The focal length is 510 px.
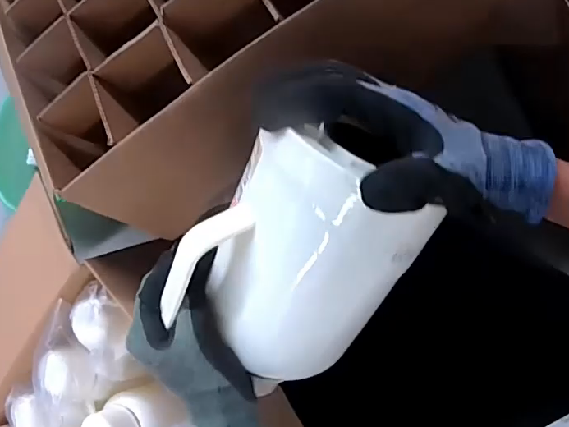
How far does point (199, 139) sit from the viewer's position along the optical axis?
58.5cm

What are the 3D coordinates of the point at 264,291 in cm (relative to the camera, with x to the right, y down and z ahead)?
(-1.2, 4.7, 30.1)

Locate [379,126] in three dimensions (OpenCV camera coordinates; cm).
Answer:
(5.5, -5.0, 28.4)

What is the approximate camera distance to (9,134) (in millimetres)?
1051

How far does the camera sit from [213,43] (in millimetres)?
592

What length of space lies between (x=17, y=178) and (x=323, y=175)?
1.027 meters

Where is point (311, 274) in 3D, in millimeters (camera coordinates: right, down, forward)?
(16, 35, 291)

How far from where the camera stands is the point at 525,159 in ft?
0.920

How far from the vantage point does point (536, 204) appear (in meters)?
0.285

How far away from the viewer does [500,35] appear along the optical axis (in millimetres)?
646

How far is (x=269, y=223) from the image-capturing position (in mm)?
291

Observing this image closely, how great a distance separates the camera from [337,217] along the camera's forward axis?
278 mm

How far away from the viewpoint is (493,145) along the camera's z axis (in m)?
0.289
